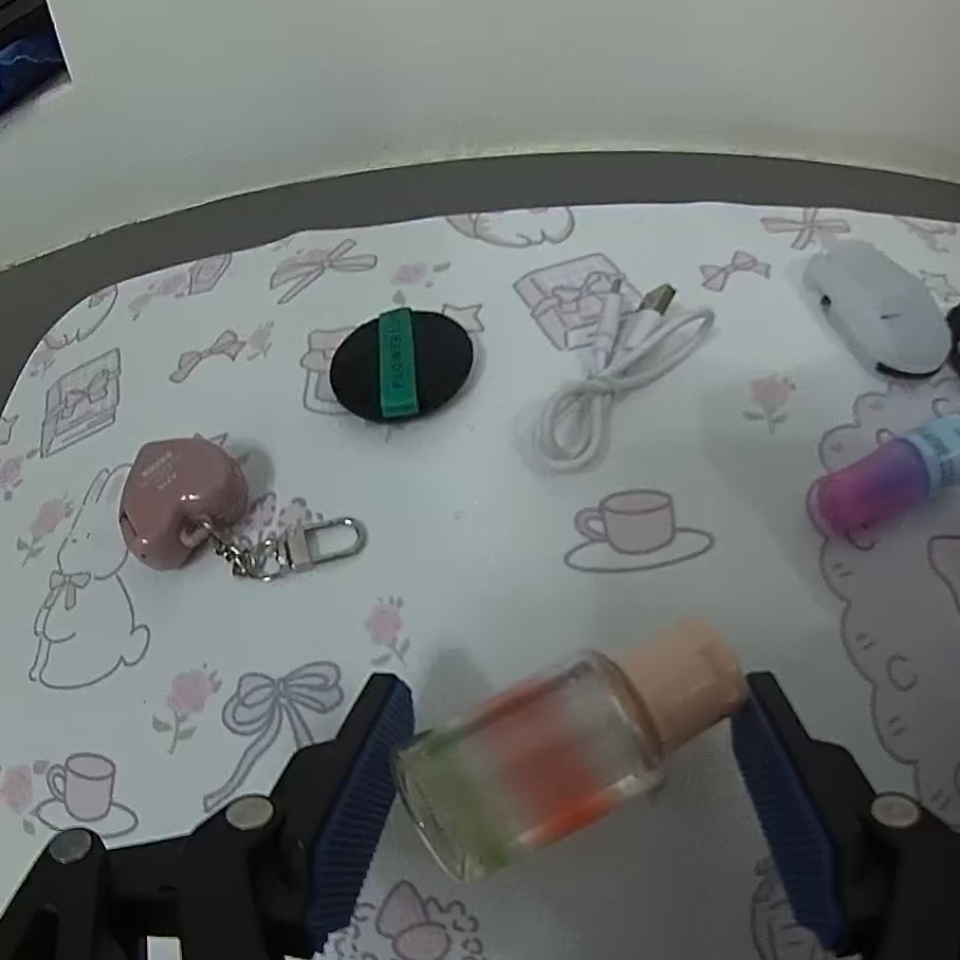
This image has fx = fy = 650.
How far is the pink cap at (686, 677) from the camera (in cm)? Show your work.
True size ≈ 1.8 cm
Opposite edges: (661, 632), (712, 724)
Apparent size = √((712 - 661)² + (724 - 632)²) = 105 px
Distance from the camera = focal length · true size / apparent size = 650 · 1.8 / 105 = 11.1 cm
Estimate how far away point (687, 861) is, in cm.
12.0
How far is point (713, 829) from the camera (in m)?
0.123
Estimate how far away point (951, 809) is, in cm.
12.2
